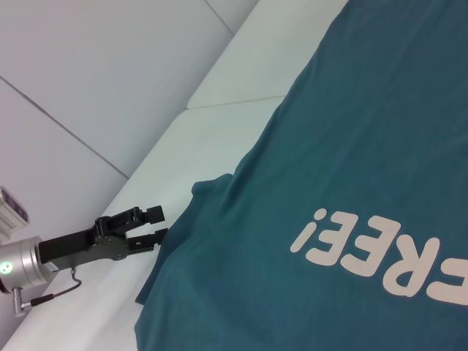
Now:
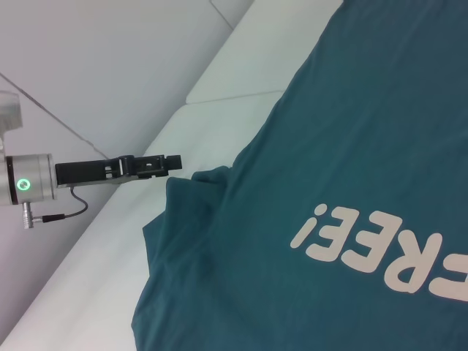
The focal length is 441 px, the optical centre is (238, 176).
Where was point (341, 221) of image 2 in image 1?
[340, 225]
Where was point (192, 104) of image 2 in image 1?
[193, 109]
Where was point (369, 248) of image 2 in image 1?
[368, 253]
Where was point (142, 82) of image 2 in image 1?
[144, 87]
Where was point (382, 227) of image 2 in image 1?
[380, 232]
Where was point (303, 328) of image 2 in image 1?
[302, 332]
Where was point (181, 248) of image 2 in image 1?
[182, 253]
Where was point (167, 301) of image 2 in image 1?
[168, 305]
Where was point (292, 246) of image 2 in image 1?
[291, 250]
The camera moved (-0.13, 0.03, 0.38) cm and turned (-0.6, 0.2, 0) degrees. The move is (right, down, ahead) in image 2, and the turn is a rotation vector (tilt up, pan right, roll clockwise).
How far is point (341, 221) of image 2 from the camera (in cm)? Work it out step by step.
Same point in image 1: (340, 225)
Lens distortion: small
Without the rotation = (340, 225) rotated by (0.6, -0.2, 0) degrees = (338, 220)
Shift in x = 338 - 341 = -3 px, too small to triangulate
Estimated depth ≈ 39.0 cm
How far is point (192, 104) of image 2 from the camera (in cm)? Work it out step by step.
Same point in image 1: (193, 109)
Lens distortion: small
Without the rotation = (193, 109) rotated by (0.6, -0.2, 0) degrees = (191, 104)
Shift in x = 191 - 192 = -1 px, too small to triangulate
Estimated depth ≈ 85.7 cm
